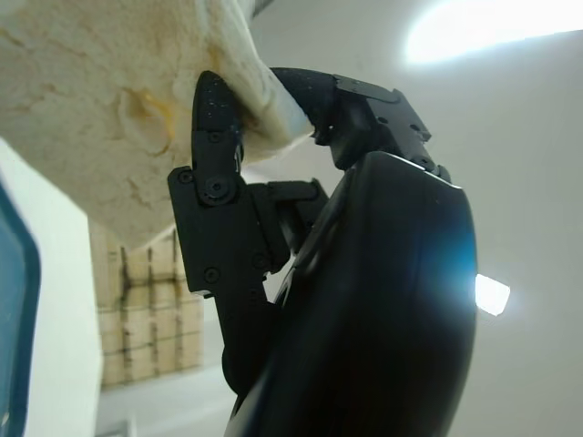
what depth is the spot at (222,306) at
6.9 cm
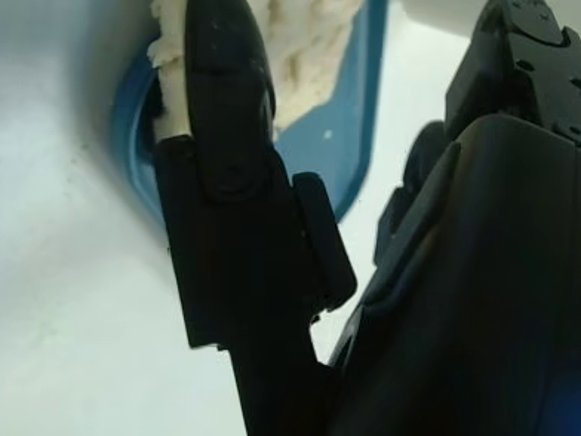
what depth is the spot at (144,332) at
22.9 cm
